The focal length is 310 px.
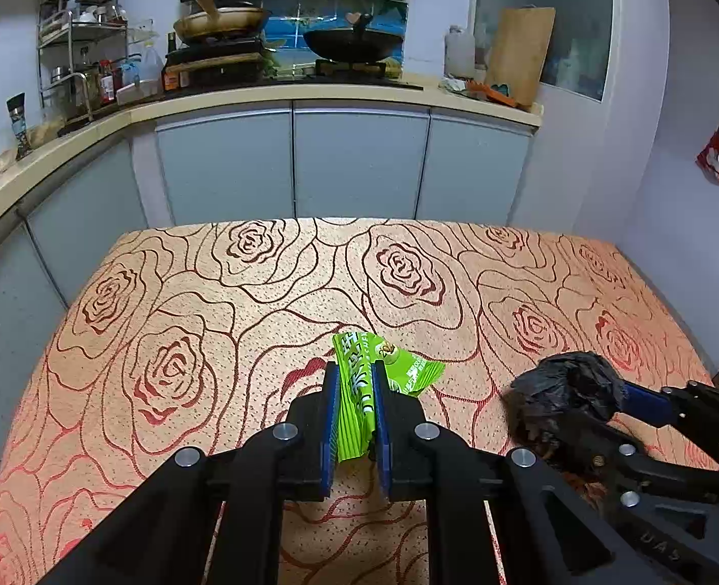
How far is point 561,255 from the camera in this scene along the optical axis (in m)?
0.306

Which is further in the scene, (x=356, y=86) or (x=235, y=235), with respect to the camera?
(x=356, y=86)

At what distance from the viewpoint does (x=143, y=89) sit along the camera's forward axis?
677 mm

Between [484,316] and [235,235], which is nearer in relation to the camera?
[484,316]

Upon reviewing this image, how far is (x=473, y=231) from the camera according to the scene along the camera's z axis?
0.319 m

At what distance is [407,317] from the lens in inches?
8.59

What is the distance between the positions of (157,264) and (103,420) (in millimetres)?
157

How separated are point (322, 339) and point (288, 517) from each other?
111mm

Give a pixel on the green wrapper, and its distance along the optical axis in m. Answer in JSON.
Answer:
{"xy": [356, 390], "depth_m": 0.107}

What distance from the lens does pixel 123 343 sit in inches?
6.90

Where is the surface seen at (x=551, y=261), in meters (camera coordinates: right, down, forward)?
(0.210, -0.034, 0.296)

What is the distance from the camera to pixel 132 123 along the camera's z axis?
555mm

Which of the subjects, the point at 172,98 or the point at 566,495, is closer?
the point at 566,495

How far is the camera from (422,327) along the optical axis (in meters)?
0.212

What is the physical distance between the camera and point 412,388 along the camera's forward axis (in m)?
0.122

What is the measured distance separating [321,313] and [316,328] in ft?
0.047

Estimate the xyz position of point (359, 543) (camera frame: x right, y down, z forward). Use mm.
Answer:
(1, 113, 108)
